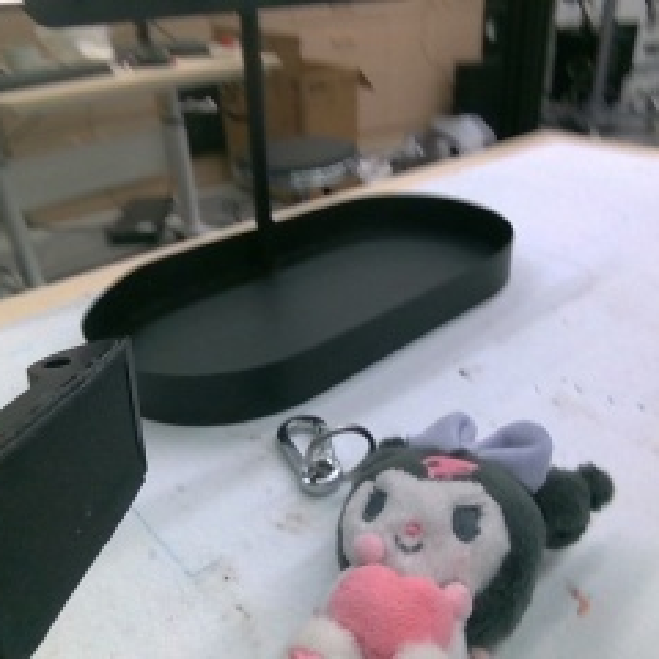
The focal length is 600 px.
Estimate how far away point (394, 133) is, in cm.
329.5
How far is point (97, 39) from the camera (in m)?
1.60
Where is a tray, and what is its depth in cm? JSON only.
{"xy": [253, 319], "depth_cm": 37.1}
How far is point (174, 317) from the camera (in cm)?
37.4
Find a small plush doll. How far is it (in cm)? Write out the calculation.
Pixel: (459, 503)
Edges: (350, 492), (520, 618)
Size in the image = √((520 - 350)² + (618 - 492)²) = 212 px
Physical size ≈ 6.0 cm
Distance from the camera = focal length · physical size / size in the image = 600 · 6.0 / 212 = 17.0 cm
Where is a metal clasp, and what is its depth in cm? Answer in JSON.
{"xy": [319, 468], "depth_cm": 25.5}
